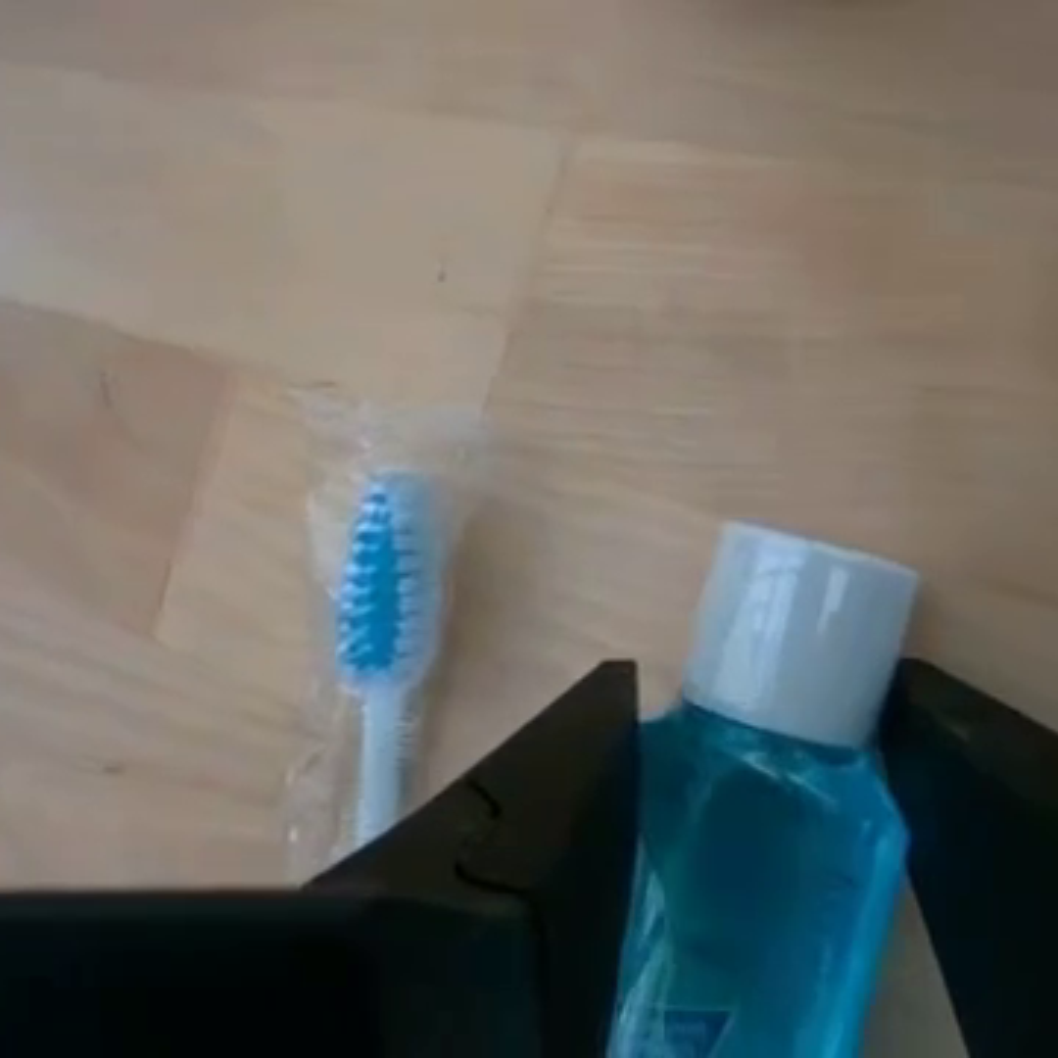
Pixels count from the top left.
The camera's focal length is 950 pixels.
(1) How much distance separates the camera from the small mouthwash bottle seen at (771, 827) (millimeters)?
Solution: 96 millimeters, roughly.
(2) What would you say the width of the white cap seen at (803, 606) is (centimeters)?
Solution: It measures about 2.2 centimeters.
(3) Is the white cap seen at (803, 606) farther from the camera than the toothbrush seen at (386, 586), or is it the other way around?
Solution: The toothbrush, I'd say.
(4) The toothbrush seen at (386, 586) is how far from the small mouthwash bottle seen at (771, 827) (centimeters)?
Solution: Estimated: 6.3 centimeters.
